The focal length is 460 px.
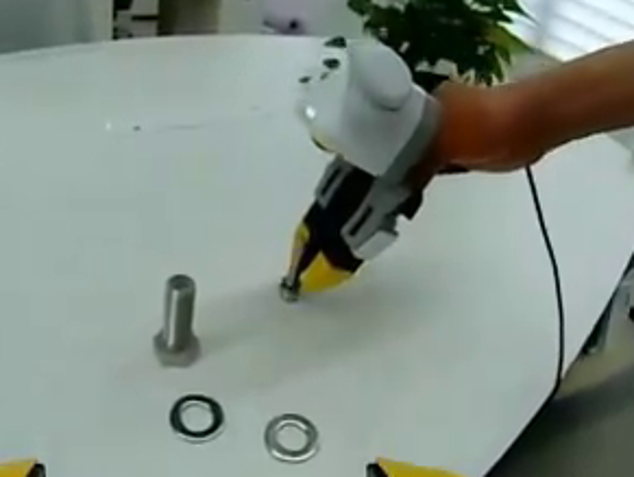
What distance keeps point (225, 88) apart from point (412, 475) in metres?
0.839

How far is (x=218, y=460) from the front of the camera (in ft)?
0.843

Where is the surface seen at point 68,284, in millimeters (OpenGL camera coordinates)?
(-203, -37, -340)

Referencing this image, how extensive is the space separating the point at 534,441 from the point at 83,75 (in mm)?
926

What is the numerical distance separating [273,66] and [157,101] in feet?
1.355

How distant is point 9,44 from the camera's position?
892 mm

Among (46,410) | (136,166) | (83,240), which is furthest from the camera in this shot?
(136,166)

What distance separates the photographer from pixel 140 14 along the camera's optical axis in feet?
10.644

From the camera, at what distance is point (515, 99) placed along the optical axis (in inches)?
11.07

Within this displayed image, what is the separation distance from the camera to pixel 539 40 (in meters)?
2.216

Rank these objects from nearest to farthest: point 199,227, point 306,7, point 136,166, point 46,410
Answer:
1. point 46,410
2. point 199,227
3. point 136,166
4. point 306,7

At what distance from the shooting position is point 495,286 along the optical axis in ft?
1.633

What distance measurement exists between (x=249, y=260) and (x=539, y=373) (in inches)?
11.98

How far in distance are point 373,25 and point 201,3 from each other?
2542 millimetres

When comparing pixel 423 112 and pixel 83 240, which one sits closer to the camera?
pixel 423 112

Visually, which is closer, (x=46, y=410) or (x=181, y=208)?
(x=46, y=410)

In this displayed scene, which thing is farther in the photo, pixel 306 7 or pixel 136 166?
pixel 306 7

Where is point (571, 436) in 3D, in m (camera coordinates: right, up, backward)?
(0.250, -0.171, -0.355)

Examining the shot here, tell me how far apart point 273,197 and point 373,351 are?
234mm

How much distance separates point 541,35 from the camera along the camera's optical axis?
219.9 centimetres

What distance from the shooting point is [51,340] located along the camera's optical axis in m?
0.288

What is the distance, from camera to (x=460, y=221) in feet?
1.974

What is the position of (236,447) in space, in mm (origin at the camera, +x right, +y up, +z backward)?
(-46, -132, -267)
